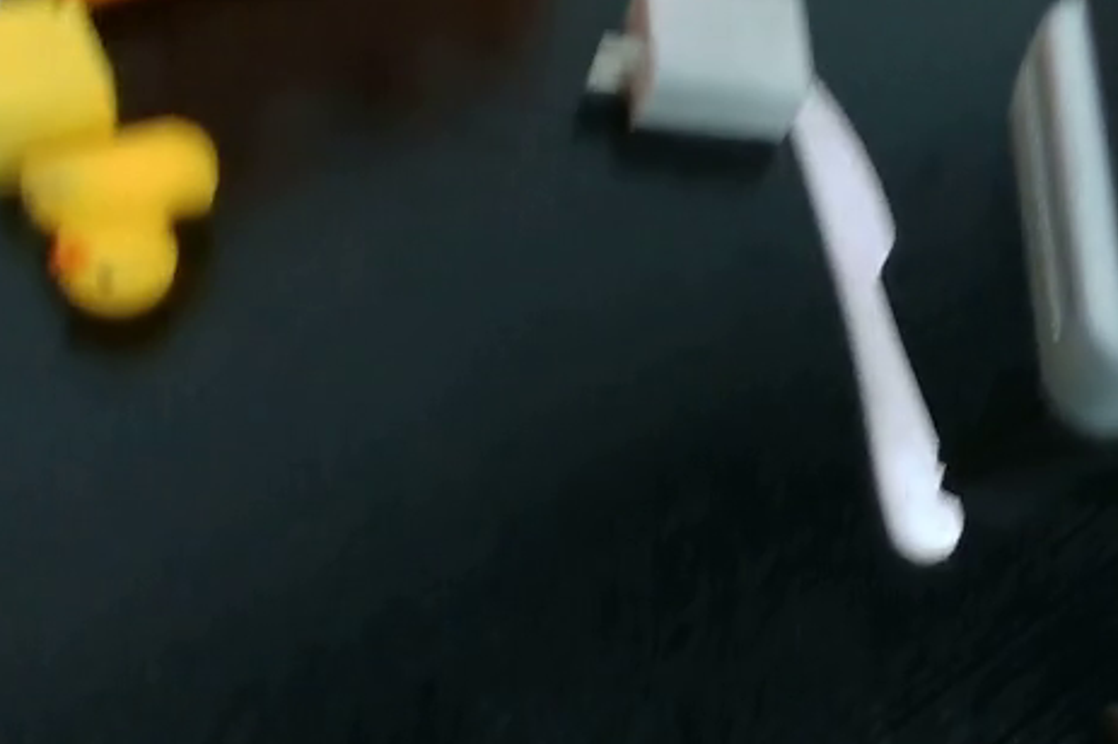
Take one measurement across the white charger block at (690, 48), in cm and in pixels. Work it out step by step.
Actual size ~ 6.7 cm
Edge pixels: (607, 38), (813, 64)
Size in pixels = sqrt((813 - 607)**2 + (64 - 38)**2) = 208 px
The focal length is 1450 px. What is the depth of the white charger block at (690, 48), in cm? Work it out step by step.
Depth = focal length * actual size / size in pixels = 1450 * 6.7 / 208 = 46.7 cm
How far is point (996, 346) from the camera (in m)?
0.479
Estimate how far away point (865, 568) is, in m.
0.432
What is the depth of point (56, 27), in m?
0.404
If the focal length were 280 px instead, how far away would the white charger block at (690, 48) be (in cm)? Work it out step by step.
Depth = focal length * actual size / size in pixels = 280 * 6.7 / 208 = 9.0 cm
